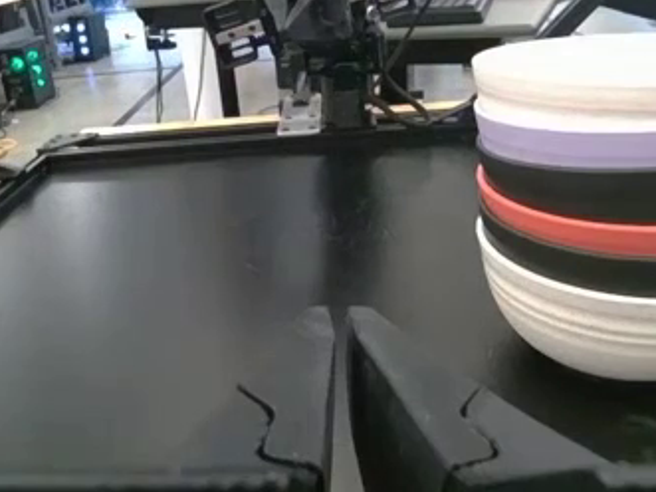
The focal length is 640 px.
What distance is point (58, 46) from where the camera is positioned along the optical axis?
5.577 meters

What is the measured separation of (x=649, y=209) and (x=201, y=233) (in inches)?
14.80

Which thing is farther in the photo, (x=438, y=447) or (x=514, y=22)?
(x=514, y=22)

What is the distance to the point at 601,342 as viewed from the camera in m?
0.313

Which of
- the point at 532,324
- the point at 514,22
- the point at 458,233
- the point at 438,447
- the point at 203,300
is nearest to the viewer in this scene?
the point at 438,447

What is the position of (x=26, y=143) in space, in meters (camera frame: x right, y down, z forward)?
(-1.896, -0.642, 3.872)

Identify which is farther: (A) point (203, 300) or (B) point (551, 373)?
(A) point (203, 300)

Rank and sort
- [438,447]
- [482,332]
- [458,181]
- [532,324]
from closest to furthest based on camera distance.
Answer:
[438,447]
[532,324]
[482,332]
[458,181]

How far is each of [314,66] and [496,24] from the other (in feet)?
1.541

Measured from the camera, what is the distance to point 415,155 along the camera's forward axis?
2.307 ft

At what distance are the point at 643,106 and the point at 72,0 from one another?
6079 mm

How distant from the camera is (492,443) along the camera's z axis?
0.209ft

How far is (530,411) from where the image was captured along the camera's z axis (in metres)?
0.340

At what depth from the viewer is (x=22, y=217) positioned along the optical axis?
2.040 ft

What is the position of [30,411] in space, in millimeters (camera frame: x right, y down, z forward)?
(-172, 95, 359)

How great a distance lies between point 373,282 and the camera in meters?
0.468

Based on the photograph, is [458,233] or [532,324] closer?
[532,324]

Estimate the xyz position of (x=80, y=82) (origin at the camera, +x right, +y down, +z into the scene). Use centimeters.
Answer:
(-212.7, -140.2, 530.1)

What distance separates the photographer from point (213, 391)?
36.7 cm

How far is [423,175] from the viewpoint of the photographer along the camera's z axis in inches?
25.48

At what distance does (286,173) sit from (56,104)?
4.616 metres

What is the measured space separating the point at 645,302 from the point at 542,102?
0.100 m

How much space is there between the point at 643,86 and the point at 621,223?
59 millimetres
